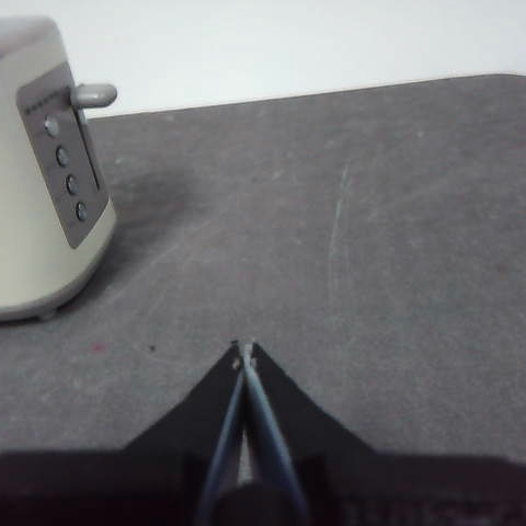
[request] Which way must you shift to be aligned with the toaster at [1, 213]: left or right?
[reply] left
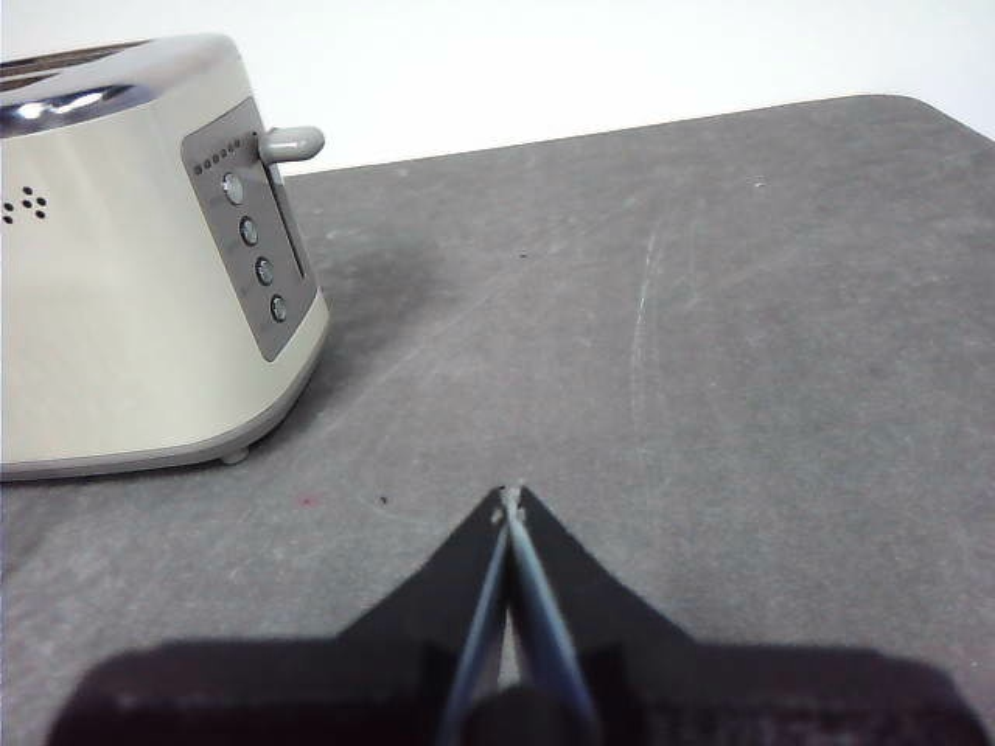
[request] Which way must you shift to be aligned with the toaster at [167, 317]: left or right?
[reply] left
